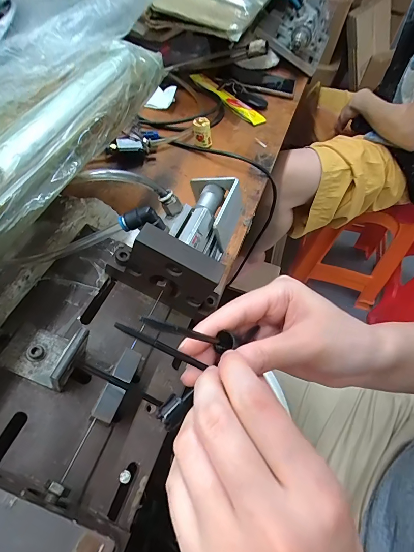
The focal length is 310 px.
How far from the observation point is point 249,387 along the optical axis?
13.6 cm

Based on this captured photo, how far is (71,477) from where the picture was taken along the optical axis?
20.7 cm

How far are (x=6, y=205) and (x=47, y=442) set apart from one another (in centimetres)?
15.7

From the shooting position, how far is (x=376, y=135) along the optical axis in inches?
29.31

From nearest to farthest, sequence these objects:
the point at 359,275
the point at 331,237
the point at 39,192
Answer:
the point at 39,192, the point at 331,237, the point at 359,275

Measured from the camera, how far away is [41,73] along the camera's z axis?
256mm

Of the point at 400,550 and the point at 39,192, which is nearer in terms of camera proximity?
the point at 39,192

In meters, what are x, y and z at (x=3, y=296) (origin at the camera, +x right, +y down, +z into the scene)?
(-0.167, 0.016, 0.255)

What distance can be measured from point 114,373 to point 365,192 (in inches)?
27.90

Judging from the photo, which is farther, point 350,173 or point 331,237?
point 331,237

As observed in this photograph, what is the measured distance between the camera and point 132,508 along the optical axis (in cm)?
20.9

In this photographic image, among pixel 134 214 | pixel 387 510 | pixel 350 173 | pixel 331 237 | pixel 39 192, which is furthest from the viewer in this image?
pixel 331 237

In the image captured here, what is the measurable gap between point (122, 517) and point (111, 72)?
0.35m

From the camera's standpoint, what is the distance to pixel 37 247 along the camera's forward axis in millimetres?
298

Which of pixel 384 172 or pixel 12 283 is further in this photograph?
pixel 384 172

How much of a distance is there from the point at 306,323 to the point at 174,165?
1.142 ft

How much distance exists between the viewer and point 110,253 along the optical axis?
0.29m

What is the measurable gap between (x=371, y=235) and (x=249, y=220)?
1.15 m

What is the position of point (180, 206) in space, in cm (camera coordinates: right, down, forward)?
(-2.3, -6.1, 27.2)

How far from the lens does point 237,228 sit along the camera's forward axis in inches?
15.74

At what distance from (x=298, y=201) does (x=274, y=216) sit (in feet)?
0.20

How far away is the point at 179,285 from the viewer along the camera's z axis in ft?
0.83

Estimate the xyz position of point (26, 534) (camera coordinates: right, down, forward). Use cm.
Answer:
(-7.8, 11.2, 13.5)
